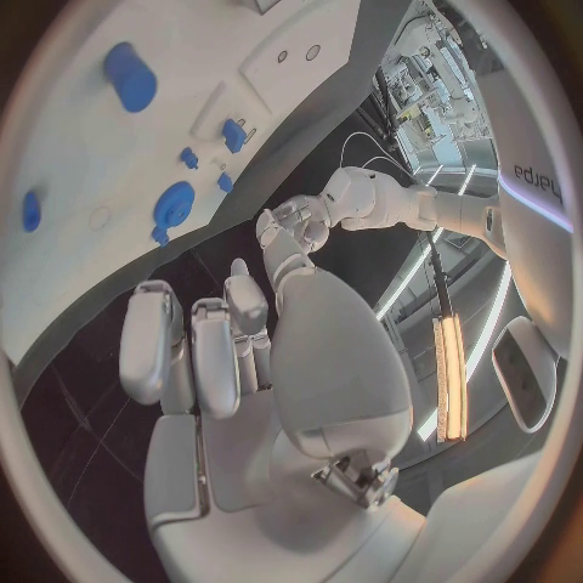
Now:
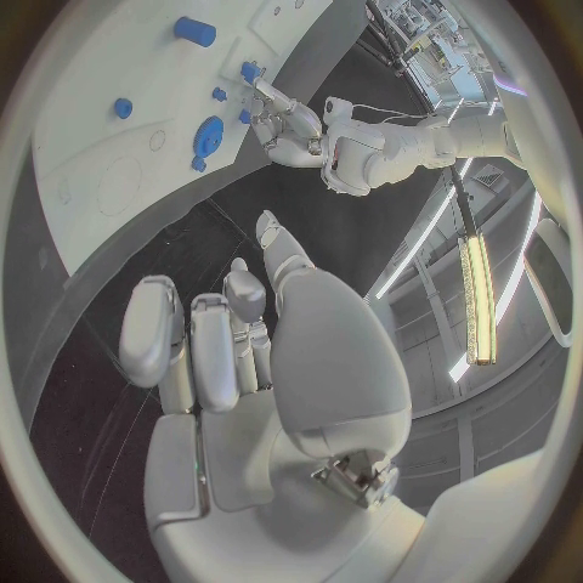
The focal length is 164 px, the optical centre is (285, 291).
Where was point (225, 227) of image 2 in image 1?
[195, 276]
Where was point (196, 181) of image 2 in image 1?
[156, 249]
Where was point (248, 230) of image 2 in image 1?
[219, 282]
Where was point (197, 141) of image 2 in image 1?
[158, 212]
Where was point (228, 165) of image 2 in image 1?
[201, 227]
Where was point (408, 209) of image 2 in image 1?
[383, 275]
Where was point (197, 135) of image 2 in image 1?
[158, 204]
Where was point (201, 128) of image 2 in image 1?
[163, 196]
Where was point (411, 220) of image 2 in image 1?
[384, 285]
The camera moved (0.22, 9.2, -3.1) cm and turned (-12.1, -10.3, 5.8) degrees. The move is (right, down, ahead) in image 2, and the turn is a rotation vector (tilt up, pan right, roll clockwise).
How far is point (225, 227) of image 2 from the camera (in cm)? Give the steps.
In image 1: (195, 276)
Lens distortion: too large to triangulate
Depth by eye ≈ 81.9 cm
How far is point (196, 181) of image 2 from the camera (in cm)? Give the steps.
In image 1: (156, 249)
Lens distortion: too large to triangulate
Depth by eye ≈ 27.9 cm
